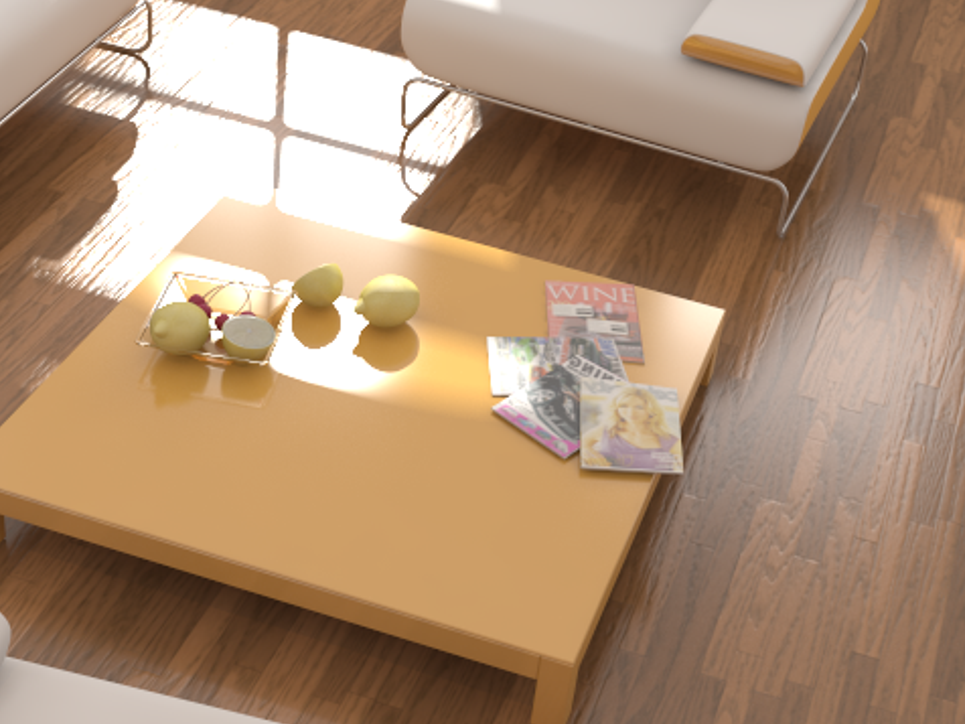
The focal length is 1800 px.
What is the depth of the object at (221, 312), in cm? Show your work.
Edge pixels: (149, 313), (281, 325)
Physical span ≈ 22.9 cm
Span in pixels = sqrt((281 - 149)^2 + (325 - 313)^2) = 133 px
Depth = focal length * physical span / span in pixels = 1800 * 22.9 / 133 = 309.9 cm
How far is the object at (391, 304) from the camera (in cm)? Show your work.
Edge pixels: (356, 301), (419, 300)
Physical span ≈ 11.2 cm
Span in pixels = sqrt((419 - 356)^2 + (301 - 300)^2) = 63 px
Depth = focal length * physical span / span in pixels = 1800 * 11.2 / 63 = 320.0 cm
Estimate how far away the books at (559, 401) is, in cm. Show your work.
Edge pixels: (592, 359), (537, 442)
Physical span ≈ 17.1 cm
Span in pixels = sqrt((592 - 537)^2 + (442 - 359)^2) = 100 px
Depth = focal length * physical span / span in pixels = 1800 * 17.1 / 100 = 307.8 cm
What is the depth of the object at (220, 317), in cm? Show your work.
Edge pixels: (190, 296), (251, 315)
Physical span ≈ 11.1 cm
Span in pixels = sqrt((251 - 190)^2 + (315 - 296)^2) = 64 px
Depth = focal length * physical span / span in pixels = 1800 * 11.1 / 64 = 312.2 cm
